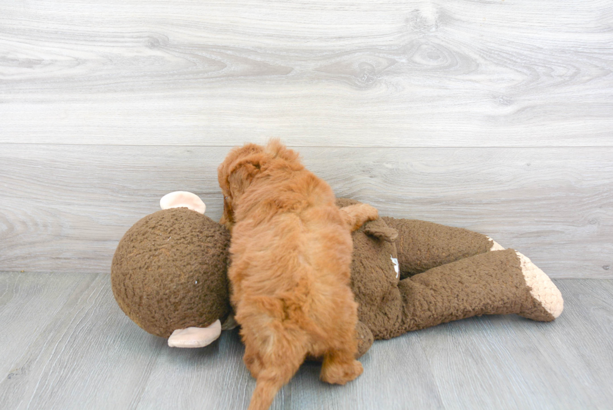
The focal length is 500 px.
Sanity check: how long is the stuffed monkey toy really? I need it in centimetres.
Answer:
Approx. 63.0 centimeters
Would a 10 centimeters slot accommodate the stuffed monkey toy widthwise? Answer yes or no.
Answer:
No
How far back from the lens is the stuffed monkey toy? I need it in centimetres.
Answer:
Approx. 69.9 centimeters
